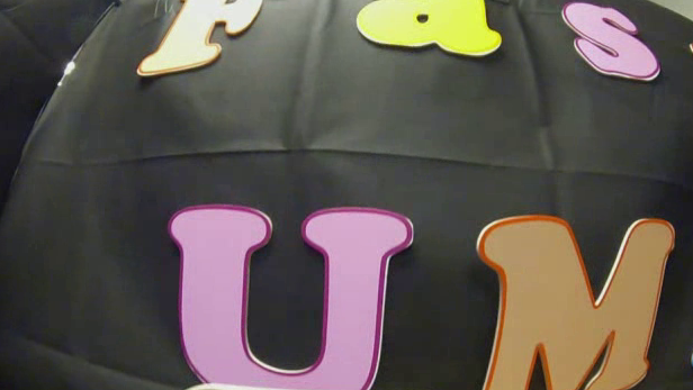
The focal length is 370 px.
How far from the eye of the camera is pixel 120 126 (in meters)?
0.492

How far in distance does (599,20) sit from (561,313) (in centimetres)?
59.5

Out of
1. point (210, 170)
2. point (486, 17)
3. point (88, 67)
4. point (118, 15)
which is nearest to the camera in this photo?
point (210, 170)

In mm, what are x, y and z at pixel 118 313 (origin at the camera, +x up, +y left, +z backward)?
(-177, 319, -395)

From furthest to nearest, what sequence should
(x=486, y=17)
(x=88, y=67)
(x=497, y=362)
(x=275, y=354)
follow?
(x=88, y=67)
(x=486, y=17)
(x=275, y=354)
(x=497, y=362)

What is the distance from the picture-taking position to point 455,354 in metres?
0.344

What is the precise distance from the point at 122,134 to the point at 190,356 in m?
0.401

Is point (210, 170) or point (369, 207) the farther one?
point (210, 170)

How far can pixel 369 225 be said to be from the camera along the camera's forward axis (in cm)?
38.5

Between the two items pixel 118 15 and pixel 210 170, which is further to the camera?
pixel 118 15

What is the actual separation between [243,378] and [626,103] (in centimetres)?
70.1

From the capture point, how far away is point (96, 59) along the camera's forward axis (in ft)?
1.867

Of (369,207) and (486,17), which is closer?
(369,207)

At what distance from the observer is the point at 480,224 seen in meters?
0.381

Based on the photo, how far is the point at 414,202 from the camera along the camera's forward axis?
397 millimetres

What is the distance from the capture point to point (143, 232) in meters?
0.431

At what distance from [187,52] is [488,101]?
49.4 centimetres

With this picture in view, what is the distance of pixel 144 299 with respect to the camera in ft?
1.320

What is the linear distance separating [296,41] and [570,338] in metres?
0.602

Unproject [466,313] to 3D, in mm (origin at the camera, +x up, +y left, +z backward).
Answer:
(-144, -133, -353)

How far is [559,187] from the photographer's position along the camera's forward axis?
1.265 ft

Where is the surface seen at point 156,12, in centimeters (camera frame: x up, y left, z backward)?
(47.2, 40.7, -60.4)

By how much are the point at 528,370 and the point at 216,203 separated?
442 millimetres
